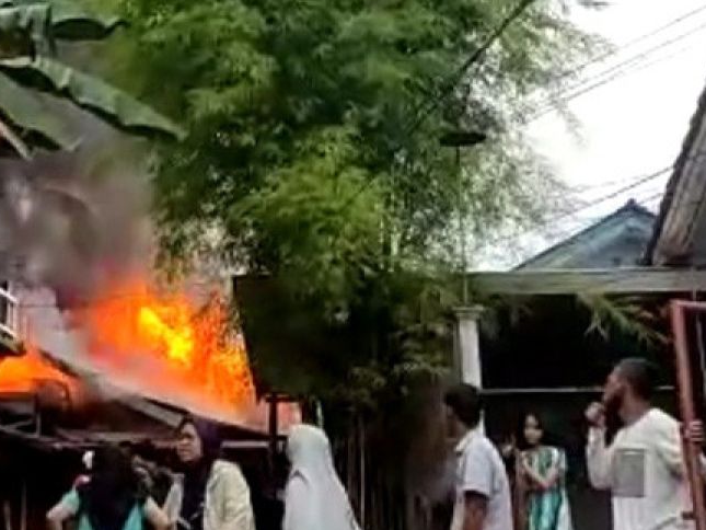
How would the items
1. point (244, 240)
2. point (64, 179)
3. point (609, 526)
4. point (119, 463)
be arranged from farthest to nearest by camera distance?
point (64, 179)
point (609, 526)
point (244, 240)
point (119, 463)

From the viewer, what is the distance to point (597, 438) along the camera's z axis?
22.7ft

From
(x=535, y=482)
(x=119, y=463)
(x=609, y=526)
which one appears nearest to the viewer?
(x=119, y=463)

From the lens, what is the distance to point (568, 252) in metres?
16.9

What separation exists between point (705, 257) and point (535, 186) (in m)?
1.32

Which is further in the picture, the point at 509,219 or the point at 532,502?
the point at 509,219

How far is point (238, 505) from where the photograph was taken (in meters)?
7.07

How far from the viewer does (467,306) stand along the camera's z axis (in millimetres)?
11206

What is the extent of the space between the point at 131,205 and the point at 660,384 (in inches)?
199

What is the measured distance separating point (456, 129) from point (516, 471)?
2.70m

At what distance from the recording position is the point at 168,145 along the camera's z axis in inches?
408

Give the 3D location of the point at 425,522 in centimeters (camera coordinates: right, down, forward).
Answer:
(53, 188, 1178)

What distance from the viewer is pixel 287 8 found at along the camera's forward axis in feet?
35.4

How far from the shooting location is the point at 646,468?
6096 mm

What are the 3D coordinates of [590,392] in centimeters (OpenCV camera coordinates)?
(188, 101, 1293)

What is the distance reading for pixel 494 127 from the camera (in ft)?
38.7

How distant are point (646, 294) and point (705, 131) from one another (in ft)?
4.41

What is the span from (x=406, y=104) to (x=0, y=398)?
28.6 ft

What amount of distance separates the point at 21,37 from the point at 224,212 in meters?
3.98

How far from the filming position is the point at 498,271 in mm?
11574

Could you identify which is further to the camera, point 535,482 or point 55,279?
point 55,279

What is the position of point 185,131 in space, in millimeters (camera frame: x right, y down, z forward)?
(-1086, -863, 10467)

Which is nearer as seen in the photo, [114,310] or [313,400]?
[313,400]
